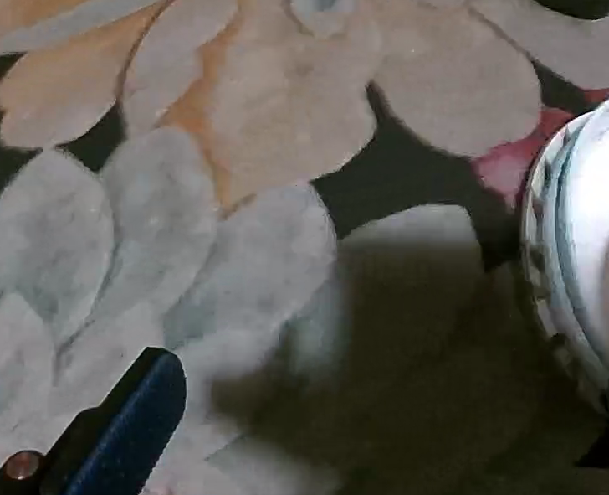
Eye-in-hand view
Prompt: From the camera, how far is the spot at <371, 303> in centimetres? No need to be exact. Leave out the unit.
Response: 24

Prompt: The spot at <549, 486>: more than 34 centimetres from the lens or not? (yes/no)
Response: No

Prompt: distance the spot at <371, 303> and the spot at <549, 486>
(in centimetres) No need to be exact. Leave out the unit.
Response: 13

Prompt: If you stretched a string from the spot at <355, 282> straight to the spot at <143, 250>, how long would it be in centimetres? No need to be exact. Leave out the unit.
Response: 10

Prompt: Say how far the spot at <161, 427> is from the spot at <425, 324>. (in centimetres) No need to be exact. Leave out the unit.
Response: 16

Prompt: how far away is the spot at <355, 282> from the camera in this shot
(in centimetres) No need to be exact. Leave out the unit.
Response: 24

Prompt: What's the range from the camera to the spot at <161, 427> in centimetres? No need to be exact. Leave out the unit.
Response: 10

